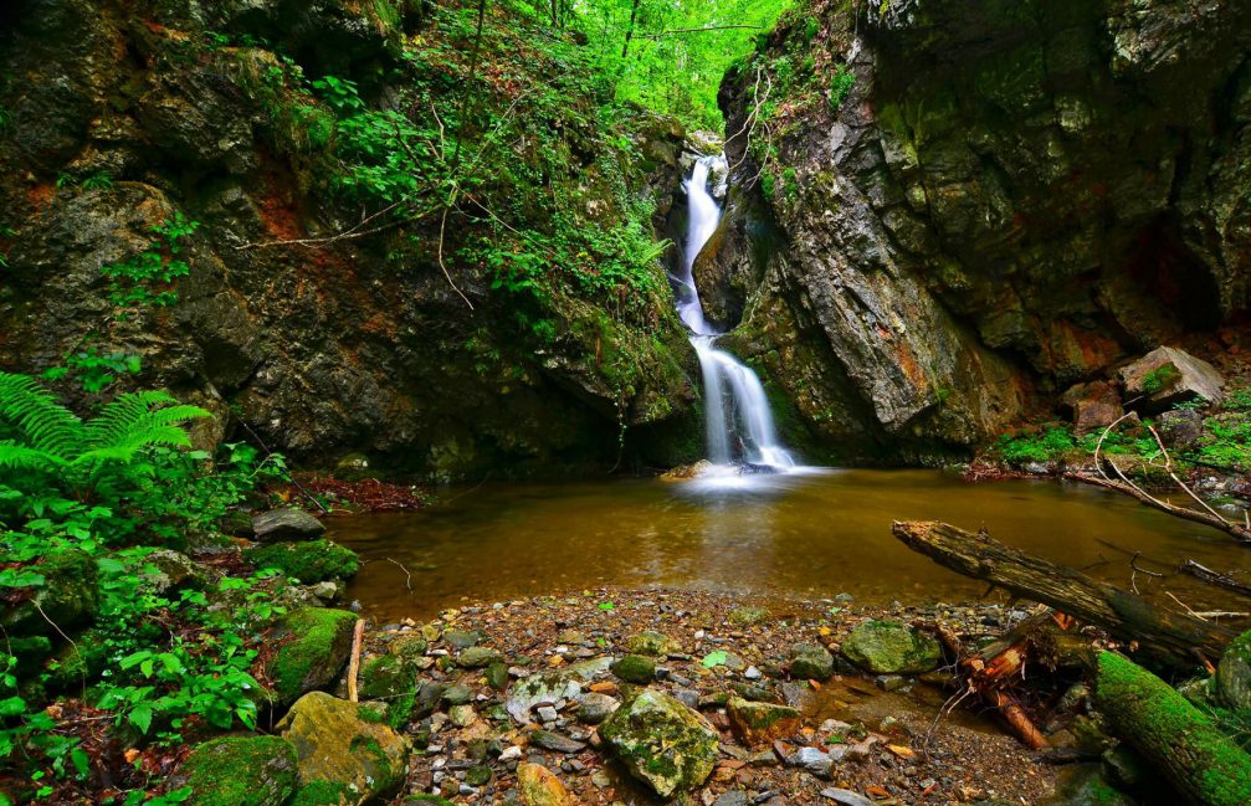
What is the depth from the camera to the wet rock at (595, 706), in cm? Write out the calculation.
Edge pixels: (577, 706), (619, 706)
True size parallel to the image plane: about 22.1 cm
Apparent size = 619 - 577 = 42 px
Focal length: about 510 px
Distance from the camera = focal length * true size / apparent size = 510 * 22.1 / 42 = 268.4 cm
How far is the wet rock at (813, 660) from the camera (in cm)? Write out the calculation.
Edge pixels: (788, 662), (834, 662)
True size parallel to the image plane: about 28.8 cm
Apparent size = 834 - 788 = 46 px
Distance from the camera = focal length * true size / apparent size = 510 * 28.8 / 46 = 319.3 cm
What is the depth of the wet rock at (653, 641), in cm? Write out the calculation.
Edge pixels: (628, 639), (681, 648)
True size parallel to the image plane: about 35.5 cm
Apparent size = sqrt((681 - 628)^2 + (648 - 639)^2) = 54 px
Distance from the camera = focal length * true size / apparent size = 510 * 35.5 / 54 = 335.3 cm
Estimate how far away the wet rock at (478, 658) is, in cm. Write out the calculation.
Edge pixels: (455, 662), (500, 654)
True size parallel to the image plane: about 28.7 cm
Apparent size = sqrt((500 - 455)^2 + (662 - 654)^2) = 46 px
Distance from the camera = focal length * true size / apparent size = 510 * 28.7 / 46 = 318.2 cm
